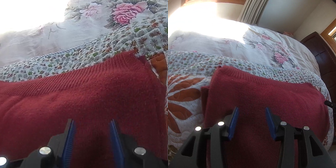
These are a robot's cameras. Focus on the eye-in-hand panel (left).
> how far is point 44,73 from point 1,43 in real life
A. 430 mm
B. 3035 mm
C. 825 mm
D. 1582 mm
C
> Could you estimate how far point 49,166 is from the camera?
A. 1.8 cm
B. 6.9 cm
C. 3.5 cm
B
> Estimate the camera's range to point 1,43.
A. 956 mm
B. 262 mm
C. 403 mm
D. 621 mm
A
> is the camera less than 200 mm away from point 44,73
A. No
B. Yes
A
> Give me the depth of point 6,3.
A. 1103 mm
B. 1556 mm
B
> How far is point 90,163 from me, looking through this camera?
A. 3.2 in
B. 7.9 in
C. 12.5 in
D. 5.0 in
D
